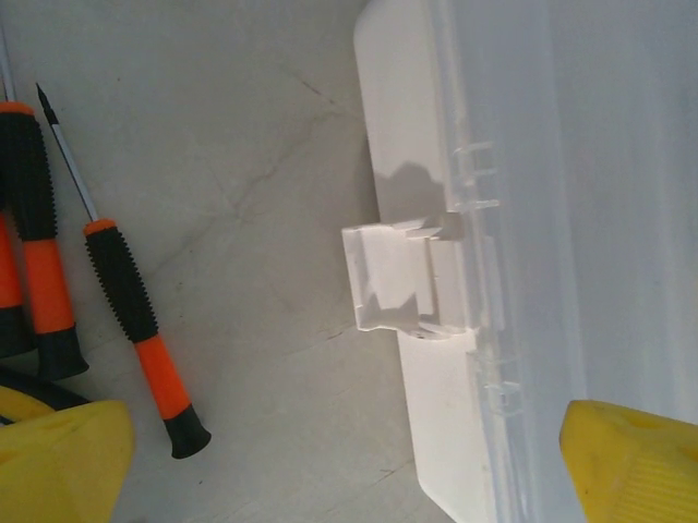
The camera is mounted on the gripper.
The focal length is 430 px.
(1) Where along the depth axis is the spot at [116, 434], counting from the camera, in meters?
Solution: 0.088
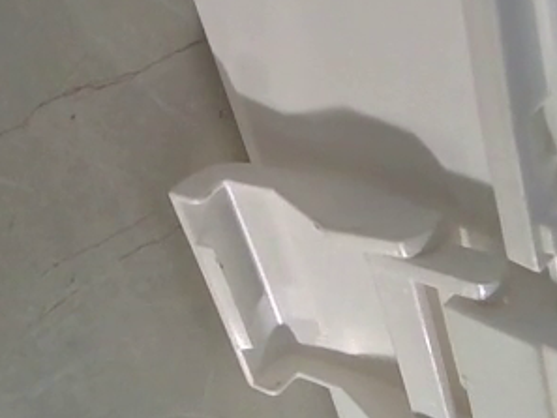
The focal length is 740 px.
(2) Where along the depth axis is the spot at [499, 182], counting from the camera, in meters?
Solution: 0.094
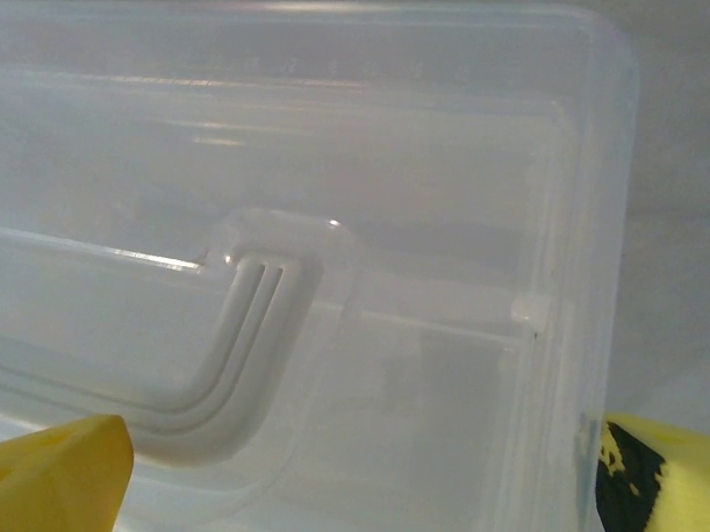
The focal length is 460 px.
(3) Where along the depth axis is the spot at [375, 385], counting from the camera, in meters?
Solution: 0.197
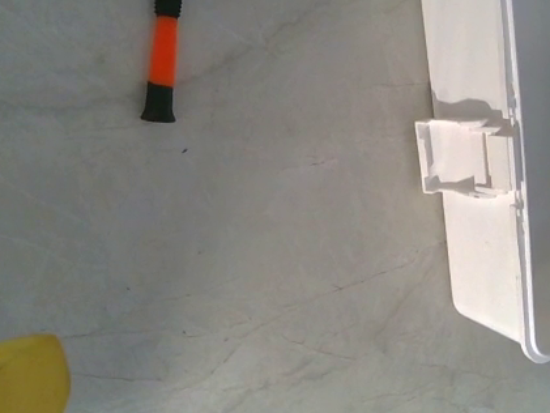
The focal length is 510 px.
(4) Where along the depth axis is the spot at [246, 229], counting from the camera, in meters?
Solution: 0.283
